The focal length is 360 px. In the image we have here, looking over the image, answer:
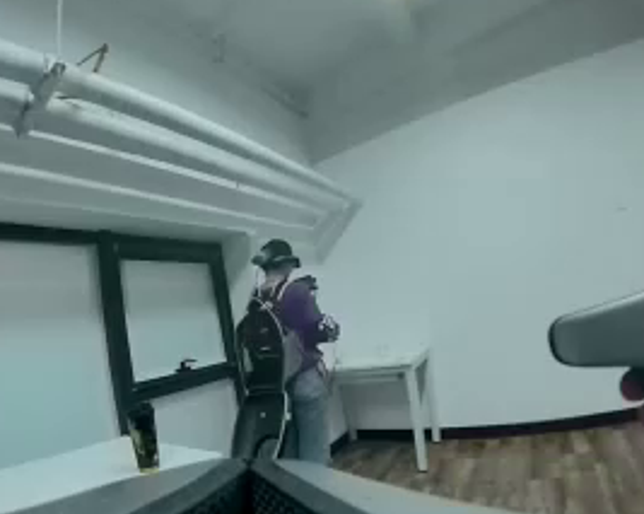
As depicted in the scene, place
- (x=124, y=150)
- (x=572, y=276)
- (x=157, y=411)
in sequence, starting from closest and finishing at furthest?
(x=124, y=150), (x=157, y=411), (x=572, y=276)

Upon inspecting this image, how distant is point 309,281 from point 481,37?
246.0cm

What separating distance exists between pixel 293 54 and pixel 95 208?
87.41 inches

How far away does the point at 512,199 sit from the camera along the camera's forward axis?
2615mm

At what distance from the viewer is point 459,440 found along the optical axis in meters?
2.669

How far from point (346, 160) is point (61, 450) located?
9.873 feet

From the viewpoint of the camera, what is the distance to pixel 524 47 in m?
2.554

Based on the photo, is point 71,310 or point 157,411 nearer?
point 71,310

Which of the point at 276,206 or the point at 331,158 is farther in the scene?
the point at 331,158

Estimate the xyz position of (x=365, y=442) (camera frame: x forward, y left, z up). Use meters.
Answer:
(3.001, -0.427, -1.617)

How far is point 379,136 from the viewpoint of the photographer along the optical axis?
309.7 centimetres

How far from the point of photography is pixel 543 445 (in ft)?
7.284

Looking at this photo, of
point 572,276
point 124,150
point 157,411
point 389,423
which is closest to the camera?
point 124,150

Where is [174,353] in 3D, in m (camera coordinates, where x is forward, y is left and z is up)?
(2.075, 0.904, -0.609)

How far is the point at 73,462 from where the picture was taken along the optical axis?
98.1cm

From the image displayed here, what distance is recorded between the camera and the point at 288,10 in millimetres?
2418

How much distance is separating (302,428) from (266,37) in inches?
108.94

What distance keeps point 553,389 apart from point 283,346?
2073 millimetres

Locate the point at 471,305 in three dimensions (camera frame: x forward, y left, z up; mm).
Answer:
(2716, -1132, -352)

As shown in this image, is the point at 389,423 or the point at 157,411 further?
the point at 389,423

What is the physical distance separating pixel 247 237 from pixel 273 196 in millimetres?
358

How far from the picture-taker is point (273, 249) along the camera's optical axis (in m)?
1.976

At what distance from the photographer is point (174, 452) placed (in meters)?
1.052
